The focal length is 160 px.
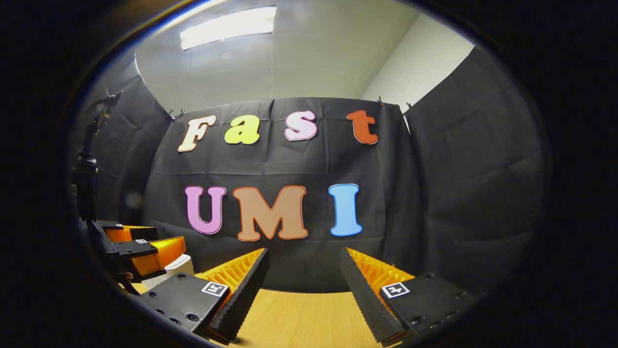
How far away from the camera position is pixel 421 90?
85.7 centimetres

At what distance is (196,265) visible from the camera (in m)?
0.602

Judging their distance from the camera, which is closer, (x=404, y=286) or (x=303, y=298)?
(x=404, y=286)

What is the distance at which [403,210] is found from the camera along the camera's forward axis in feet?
2.286

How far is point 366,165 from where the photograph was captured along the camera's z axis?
2.601 ft

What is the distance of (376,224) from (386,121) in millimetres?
706

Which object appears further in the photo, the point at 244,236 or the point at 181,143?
the point at 181,143

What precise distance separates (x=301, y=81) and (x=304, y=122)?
4.963 feet

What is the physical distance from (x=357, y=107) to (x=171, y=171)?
4.286ft

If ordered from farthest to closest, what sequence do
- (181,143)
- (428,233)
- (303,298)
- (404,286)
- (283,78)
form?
(283,78) > (181,143) > (428,233) > (303,298) > (404,286)

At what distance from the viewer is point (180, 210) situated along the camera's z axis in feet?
2.243

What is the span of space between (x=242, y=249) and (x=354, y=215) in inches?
21.84

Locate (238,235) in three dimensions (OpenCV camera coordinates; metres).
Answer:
(-0.329, 0.317, 0.662)

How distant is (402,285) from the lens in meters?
0.057

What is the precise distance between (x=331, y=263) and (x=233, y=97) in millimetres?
2741

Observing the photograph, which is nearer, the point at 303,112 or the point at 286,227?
the point at 286,227

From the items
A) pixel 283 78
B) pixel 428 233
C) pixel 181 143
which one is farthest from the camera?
pixel 283 78

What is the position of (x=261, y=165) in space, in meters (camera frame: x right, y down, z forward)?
(-0.233, -0.050, 0.787)

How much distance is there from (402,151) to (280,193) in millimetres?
719

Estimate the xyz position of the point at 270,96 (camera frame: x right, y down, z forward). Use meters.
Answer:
(-0.571, -1.372, 2.217)

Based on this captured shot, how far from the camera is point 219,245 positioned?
646 mm

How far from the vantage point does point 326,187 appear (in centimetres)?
74.3

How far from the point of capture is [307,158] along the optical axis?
794 millimetres
